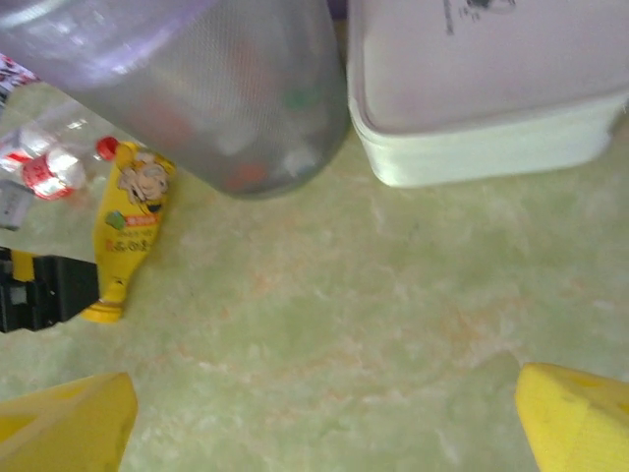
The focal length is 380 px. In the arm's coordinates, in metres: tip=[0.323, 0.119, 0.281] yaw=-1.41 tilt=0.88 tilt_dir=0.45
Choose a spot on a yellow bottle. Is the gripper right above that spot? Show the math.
Yellow bottle: at (126, 231)
Going straight down, the gripper lands at: (426, 391)
Gap right in the picture ≈ -0.297 m
Gap up in the picture ≈ 0.170 m
Picture right, in the arm's axes = (cos(yaw), sin(yaw)) = (cos(-1.41), sin(-1.41)) = (0.160, -0.987)
Picture up, in the arm's axes = (-sin(yaw), cos(yaw)) = (0.987, 0.160)
Move = gap right · picture right + gap up · picture up = -0.297 · (0.160, -0.987) + 0.170 · (0.987, 0.160) = (0.120, 0.320) m
Goal = tip + move = (0.323, 0.119) + (0.120, 0.320) = (0.443, 0.439) m
Length of the move = √(0.120² + 0.320²) = 0.342 m
Lined up (within 0.02 m)? 0.342 ≥ 0.02, so no
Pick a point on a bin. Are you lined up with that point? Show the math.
Bin: at (197, 89)
Going straight down, the gripper lands at: (426, 391)
Gap right in the picture ≈ -0.114 m
Gap up in the picture ≈ 0.197 m
Picture right, in the arm's axes = (cos(yaw), sin(yaw)) = (cos(-1.41), sin(-1.41)) = (0.160, -0.987)
Picture up, in the arm's axes = (-sin(yaw), cos(yaw)) = (0.987, 0.160)
Move = gap right · picture right + gap up · picture up = -0.114 · (0.160, -0.987) + 0.197 · (0.987, 0.160) = (0.176, 0.144) m
Goal = tip + move = (0.323, 0.119) + (0.176, 0.144) = (0.499, 0.263) m
Length of the move = √(0.176² + 0.144²) = 0.227 m
Lined up (within 0.02 m)? 0.227 ≥ 0.02, so no
